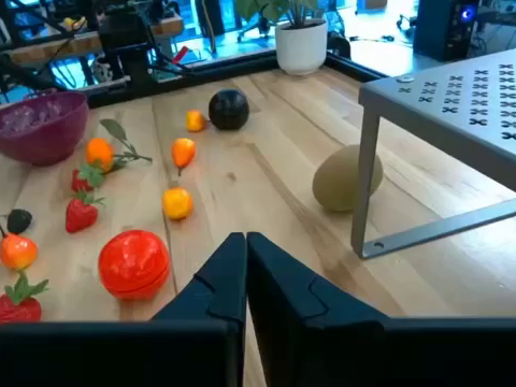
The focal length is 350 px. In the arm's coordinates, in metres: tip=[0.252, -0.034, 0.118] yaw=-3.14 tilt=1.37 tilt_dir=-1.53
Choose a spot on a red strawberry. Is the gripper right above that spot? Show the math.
Red strawberry: at (16, 306)
Spot straight below the gripper: below the image
Gap right in the image: about -0.176 m
Gap up in the image: about 0.083 m
Image right, in the arm's axes = (cos(yaw), sin(yaw)) = (cos(-3.14), sin(-3.14)) = (-1.000, -0.002)
Image up, in the arm's axes = (-sin(yaw), cos(yaw)) = (0.002, -1.000)
Move = gap right * image right + gap up * image up = -0.176 * (-1.000, -0.002) + 0.083 * (0.002, -1.000) = (0.176, -0.083) m
New position = tip + move = (0.252, -0.034) + (0.176, -0.083) = (0.428, -0.117) m
Distance to move = sqrt(0.176^2 + (-0.083)^2) = 0.195 m
Lined up (within 0.02 m)? 0.195 >= 0.02, so no
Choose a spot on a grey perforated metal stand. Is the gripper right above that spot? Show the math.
Grey perforated metal stand: at (479, 105)
Spot straight below the gripper: below the image
Gap right in the image: about 0.113 m
Gap up in the image: about 0.077 m
Image right, in the arm's axes = (cos(yaw), sin(yaw)) = (cos(-3.14), sin(-3.14)) = (-1.000, -0.002)
Image up, in the arm's axes = (-sin(yaw), cos(yaw)) = (0.002, -1.000)
Move = gap right * image right + gap up * image up = 0.113 * (-1.000, -0.002) + 0.077 * (0.002, -1.000) = (-0.113, -0.077) m
New position = tip + move = (0.252, -0.034) + (-0.113, -0.077) = (0.139, -0.111) m
Distance to move = sqrt((-0.113)^2 + (-0.077)^2) = 0.137 m
Lined up (within 0.02 m)? 0.137 >= 0.02, so no
